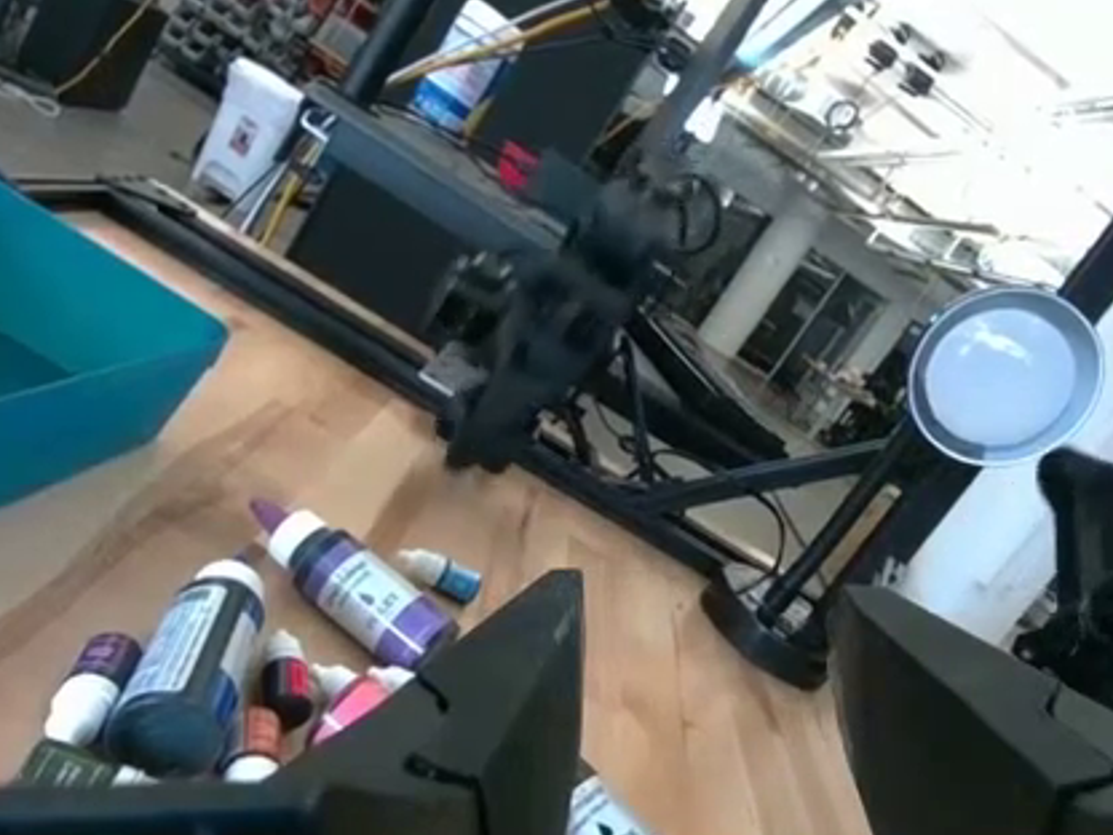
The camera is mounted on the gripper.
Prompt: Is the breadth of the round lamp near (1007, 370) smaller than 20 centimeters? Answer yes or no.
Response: yes

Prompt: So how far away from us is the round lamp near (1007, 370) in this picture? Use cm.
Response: 61.8 centimeters

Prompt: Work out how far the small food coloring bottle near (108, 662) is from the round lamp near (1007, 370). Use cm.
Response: 56.9 centimeters

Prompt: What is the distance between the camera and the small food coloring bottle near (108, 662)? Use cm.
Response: 26.6 centimeters

